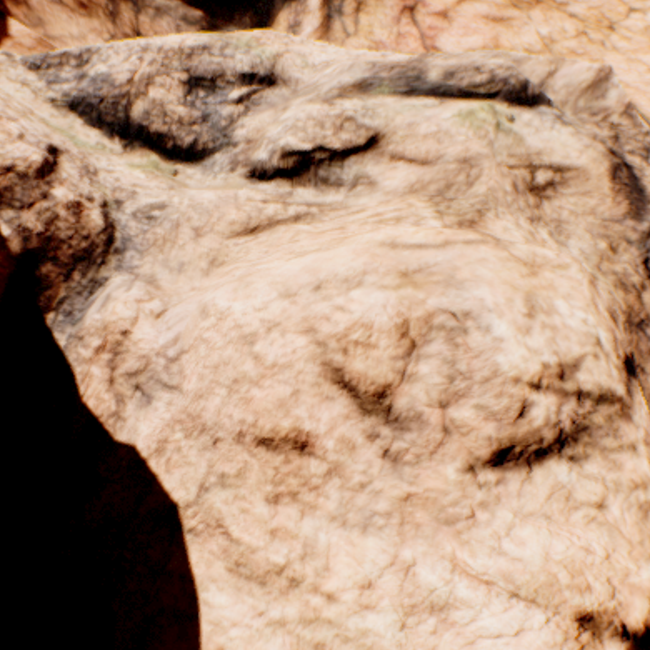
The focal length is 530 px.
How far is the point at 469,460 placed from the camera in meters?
2.40

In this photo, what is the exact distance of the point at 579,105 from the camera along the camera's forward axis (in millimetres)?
4683

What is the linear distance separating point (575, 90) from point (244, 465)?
393 centimetres

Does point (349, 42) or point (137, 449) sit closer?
point (137, 449)

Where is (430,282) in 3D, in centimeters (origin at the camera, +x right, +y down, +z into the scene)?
(50, -19, 279)

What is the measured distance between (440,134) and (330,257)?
1717mm

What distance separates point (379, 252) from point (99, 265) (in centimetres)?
238

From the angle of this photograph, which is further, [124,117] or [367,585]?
[124,117]

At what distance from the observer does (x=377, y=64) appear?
199 inches

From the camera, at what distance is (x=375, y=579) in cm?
233

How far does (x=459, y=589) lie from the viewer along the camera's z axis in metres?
2.20

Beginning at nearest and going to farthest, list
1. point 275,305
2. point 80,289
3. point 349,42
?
point 275,305 → point 80,289 → point 349,42

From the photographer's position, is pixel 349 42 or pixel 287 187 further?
pixel 349 42

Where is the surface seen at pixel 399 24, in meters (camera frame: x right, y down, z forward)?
(1.35, -5.93, 11.83)

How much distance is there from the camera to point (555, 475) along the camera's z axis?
2359 mm

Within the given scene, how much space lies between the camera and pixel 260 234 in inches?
162

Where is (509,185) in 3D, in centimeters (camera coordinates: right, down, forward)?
(119, -90, 393)

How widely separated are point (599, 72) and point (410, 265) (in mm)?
2832

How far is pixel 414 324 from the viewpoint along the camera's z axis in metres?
2.66

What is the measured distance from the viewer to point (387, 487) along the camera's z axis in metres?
2.47

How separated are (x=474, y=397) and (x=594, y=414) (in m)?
0.50

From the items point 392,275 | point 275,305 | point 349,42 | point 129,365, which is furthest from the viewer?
point 349,42

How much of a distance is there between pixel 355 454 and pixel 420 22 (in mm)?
11505
